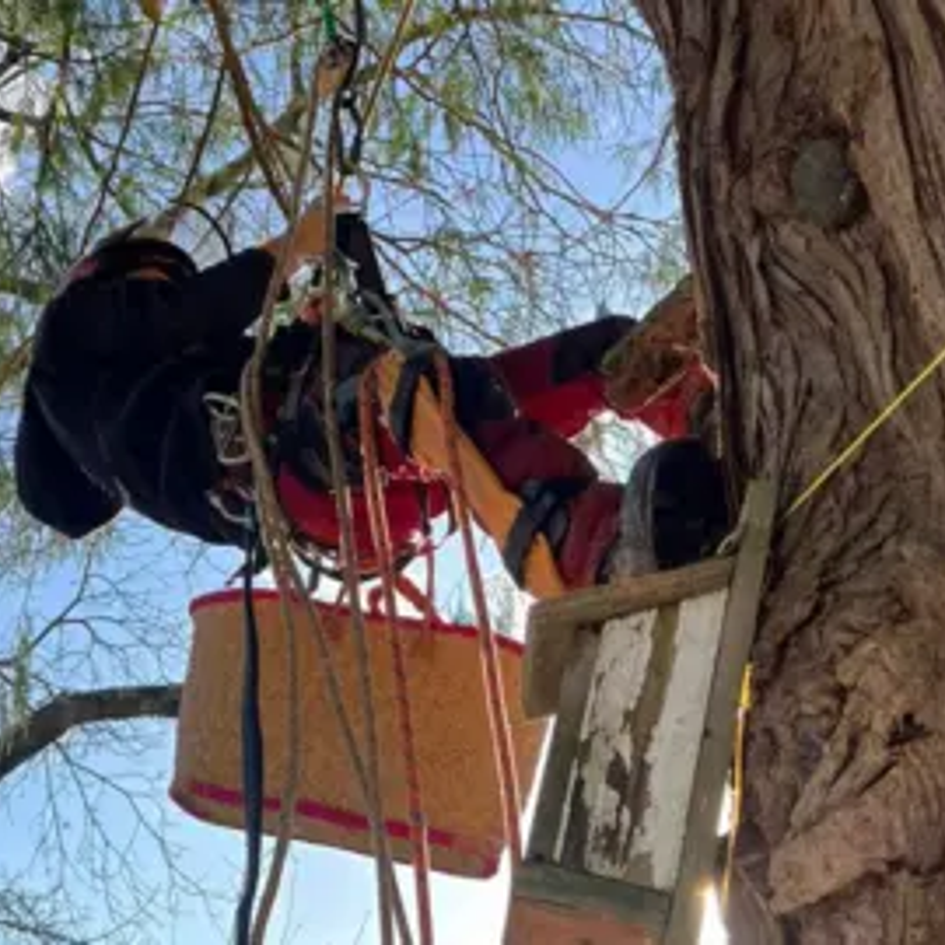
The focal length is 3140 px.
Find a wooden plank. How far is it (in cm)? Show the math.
Location: (642, 743)
Edges: (614, 876), (673, 607)
Size in pixels = √((673 - 614)² + (876 - 607)²) = 275 px
Actual size ≈ 32.0 cm
Depth = focal length × actual size / size in pixels = 3140 × 32.0 / 275 = 365.4 cm
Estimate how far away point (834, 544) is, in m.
3.62
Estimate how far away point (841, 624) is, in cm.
353.0
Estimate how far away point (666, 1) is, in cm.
418.7
